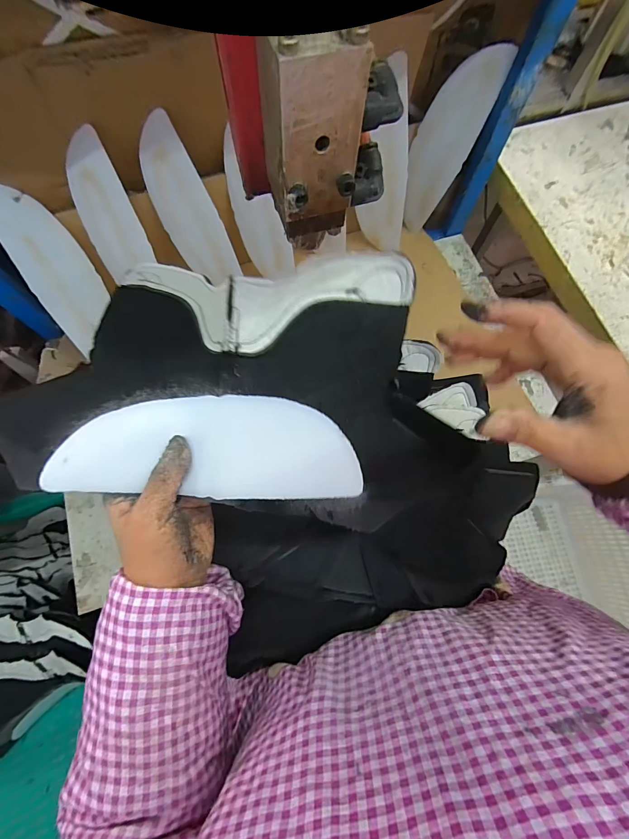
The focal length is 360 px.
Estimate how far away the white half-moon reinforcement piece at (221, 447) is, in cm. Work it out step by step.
Edge pixels: (42, 470), (361, 470)
Actual span ≈ 22.1 cm
Apparent span = 361 - 42 = 319 px
Depth = focal length * actual span / apparent span = 360 * 22.1 / 319 = 24.9 cm
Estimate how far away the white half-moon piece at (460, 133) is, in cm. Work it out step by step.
Edge pixels: (504, 42), (407, 229)
Actual span ≈ 27.8 cm
Apparent span = sqrt((504 - 407)^2 + (229 - 42)^2) = 211 px
Depth = focal length * actual span / apparent span = 360 * 27.8 / 211 = 47.4 cm
